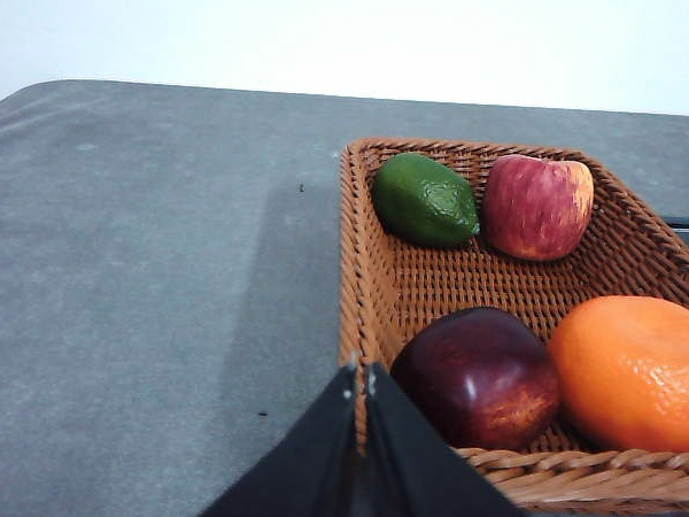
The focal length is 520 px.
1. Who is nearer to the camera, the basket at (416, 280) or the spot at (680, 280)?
The spot at (680, 280).
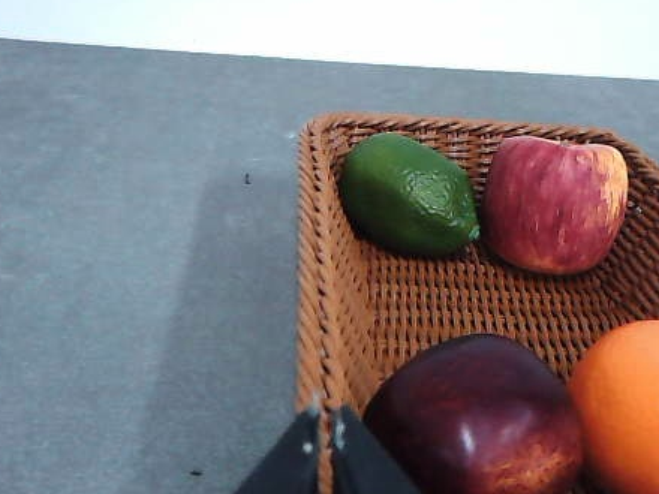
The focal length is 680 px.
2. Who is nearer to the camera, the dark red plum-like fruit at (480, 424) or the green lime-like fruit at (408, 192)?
The dark red plum-like fruit.
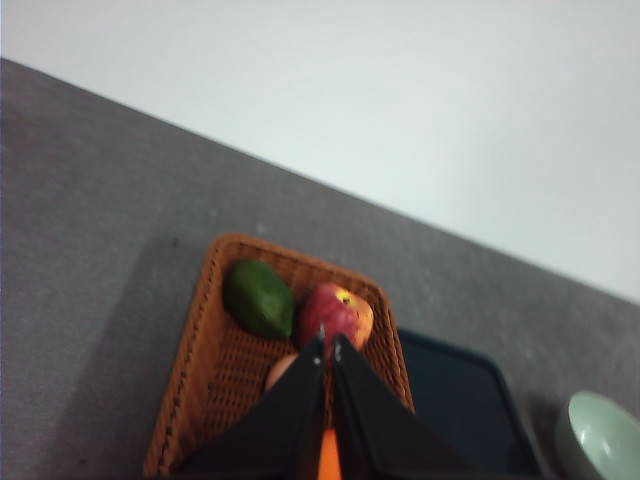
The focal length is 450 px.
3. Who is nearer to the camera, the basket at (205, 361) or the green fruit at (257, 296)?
The basket.
